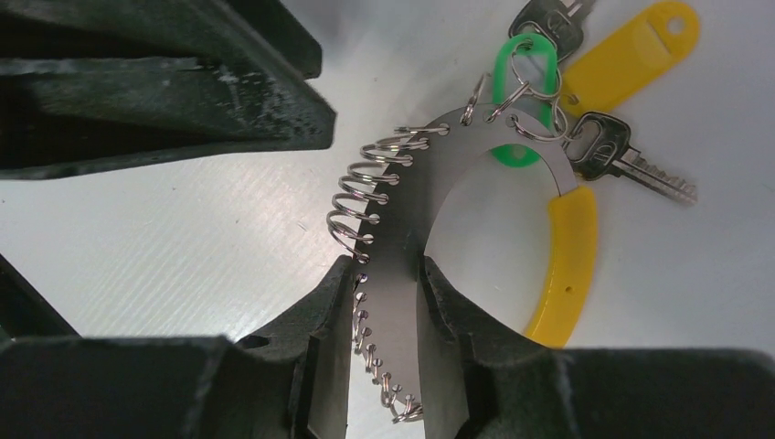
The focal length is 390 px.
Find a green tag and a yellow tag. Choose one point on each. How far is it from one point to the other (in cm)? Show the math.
Green tag: at (523, 69), depth ≈ 14.2 cm
Yellow tag: at (631, 50), depth ≈ 13.5 cm
Offset in the image plane ≈ 3.6 cm
Depth offset = 14.2 − 13.5 = 0.7 cm
Straight-line distance = √(offset in the image plane² + depth offset²) = √(3.6² + 0.7²) = 3.7 cm
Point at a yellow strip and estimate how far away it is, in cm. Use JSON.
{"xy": [568, 261], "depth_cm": 15.1}
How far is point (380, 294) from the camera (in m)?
0.148
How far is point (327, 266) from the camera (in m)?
0.184
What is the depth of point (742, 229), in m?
0.141
